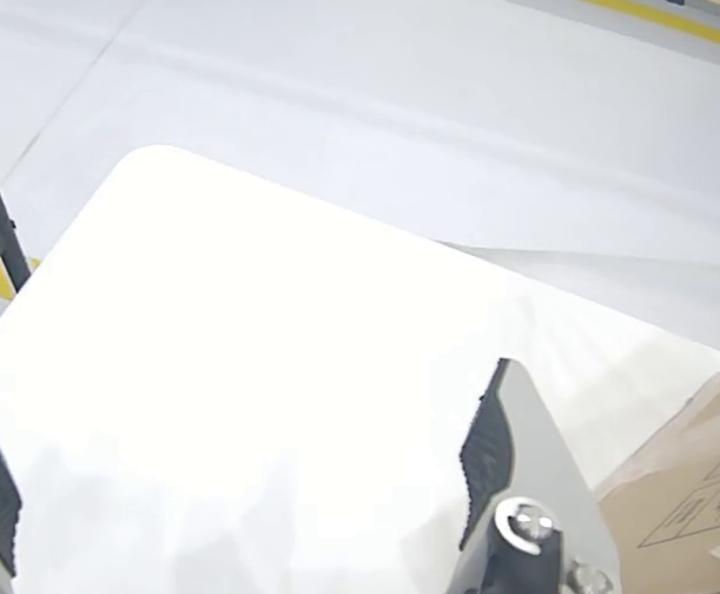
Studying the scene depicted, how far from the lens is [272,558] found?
9.92 inches

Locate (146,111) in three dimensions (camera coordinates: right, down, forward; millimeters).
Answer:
(-477, -431, 1241)

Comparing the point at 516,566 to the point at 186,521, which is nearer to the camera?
the point at 516,566

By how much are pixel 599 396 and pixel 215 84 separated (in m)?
1.243

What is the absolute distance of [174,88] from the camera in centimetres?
130.3

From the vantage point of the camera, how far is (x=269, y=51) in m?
1.466

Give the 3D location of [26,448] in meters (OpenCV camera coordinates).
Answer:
(-0.160, 0.074, 0.243)

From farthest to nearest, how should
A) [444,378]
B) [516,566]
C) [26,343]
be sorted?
[444,378], [26,343], [516,566]

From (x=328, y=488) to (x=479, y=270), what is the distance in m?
0.175

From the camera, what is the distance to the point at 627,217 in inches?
56.79

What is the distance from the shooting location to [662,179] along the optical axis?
1.558m

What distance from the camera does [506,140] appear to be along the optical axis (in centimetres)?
149.4

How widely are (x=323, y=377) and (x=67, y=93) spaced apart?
1220 mm

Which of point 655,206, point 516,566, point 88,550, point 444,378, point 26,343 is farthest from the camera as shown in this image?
point 655,206

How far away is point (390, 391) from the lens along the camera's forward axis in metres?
0.317

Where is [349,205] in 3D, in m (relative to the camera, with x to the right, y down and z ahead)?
(-0.023, -0.194, 1.245)

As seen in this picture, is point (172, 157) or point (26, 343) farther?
point (172, 157)

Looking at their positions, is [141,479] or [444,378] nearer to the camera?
[141,479]

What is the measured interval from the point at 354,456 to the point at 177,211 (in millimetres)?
184

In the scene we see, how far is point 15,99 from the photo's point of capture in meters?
1.153

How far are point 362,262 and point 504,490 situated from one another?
27.1cm

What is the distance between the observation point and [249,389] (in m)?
0.295

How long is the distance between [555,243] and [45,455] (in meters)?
1.240
